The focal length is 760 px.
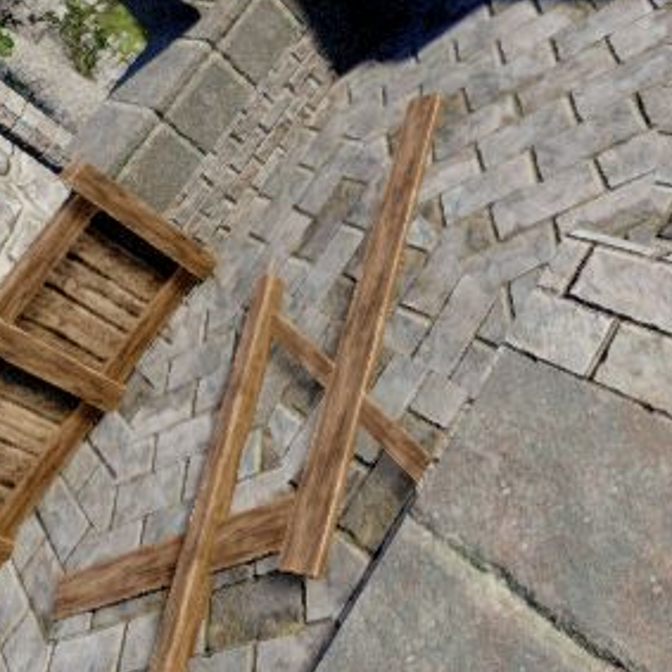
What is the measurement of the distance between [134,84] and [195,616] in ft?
11.7

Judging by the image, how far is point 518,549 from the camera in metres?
2.00

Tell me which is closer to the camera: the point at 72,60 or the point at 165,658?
the point at 165,658

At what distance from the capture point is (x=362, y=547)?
12.0 feet

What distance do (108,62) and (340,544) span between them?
36.1 meters

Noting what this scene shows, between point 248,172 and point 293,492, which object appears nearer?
point 293,492

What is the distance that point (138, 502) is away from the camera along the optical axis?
4765mm

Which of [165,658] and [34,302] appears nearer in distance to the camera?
[165,658]

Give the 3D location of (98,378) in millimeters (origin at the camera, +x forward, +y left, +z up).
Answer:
(5284, 1599, -244)

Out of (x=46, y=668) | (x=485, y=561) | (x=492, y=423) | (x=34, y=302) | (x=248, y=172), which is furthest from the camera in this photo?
(x=248, y=172)

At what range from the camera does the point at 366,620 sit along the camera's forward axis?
86.1 inches

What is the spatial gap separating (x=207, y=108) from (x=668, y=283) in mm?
3876

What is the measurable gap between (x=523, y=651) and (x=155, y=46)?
4.99m

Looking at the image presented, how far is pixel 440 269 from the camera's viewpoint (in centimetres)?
411

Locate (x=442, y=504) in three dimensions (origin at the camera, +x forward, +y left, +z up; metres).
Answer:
(2.19, -0.29, -0.44)

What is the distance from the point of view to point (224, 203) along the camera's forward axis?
18.1 ft

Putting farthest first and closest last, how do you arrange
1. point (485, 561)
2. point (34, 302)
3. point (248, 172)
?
point (248, 172), point (34, 302), point (485, 561)

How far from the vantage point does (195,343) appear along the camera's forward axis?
5.21m

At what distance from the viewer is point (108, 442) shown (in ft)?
17.3

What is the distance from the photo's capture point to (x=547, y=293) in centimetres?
231

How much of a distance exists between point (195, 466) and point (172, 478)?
188 millimetres

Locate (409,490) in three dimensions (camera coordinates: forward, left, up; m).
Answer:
(3.63, -0.34, -0.66)

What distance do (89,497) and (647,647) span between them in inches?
160
